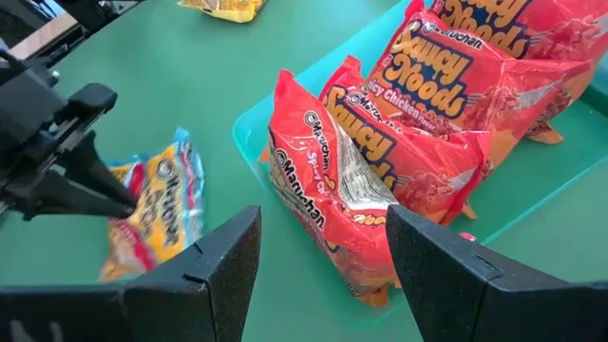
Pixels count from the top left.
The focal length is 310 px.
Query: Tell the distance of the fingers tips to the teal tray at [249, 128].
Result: About 17.2 cm.
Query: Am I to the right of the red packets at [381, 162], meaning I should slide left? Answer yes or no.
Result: No.
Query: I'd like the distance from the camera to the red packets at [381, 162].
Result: About 21.4 cm.
